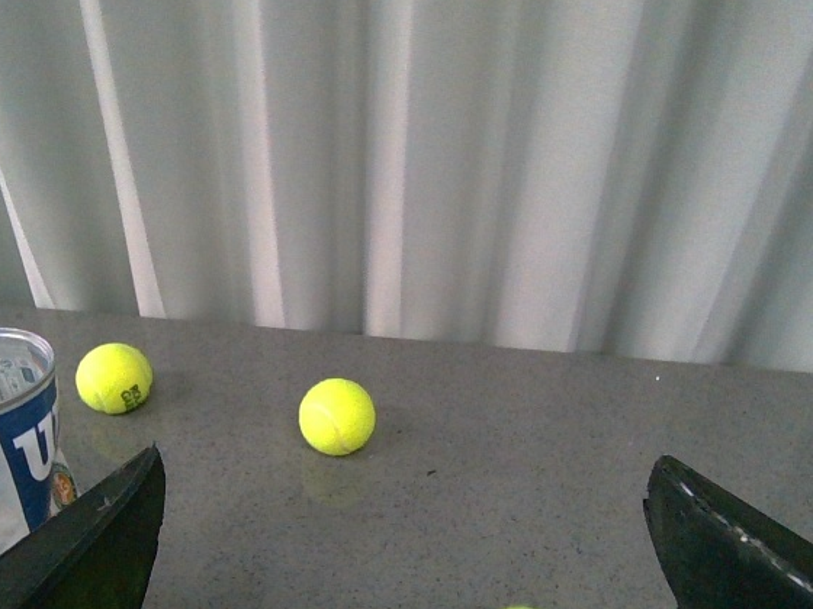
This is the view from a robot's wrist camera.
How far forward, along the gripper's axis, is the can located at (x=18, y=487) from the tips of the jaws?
12.3 cm forward.
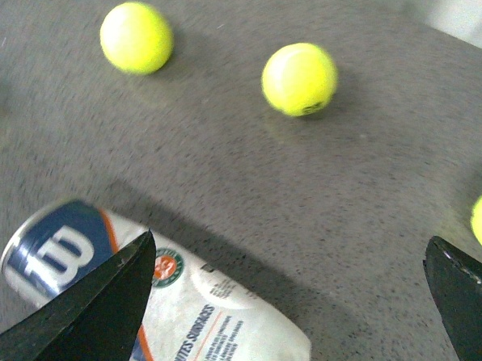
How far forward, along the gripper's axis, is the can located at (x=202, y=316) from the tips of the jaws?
5.5 cm forward.
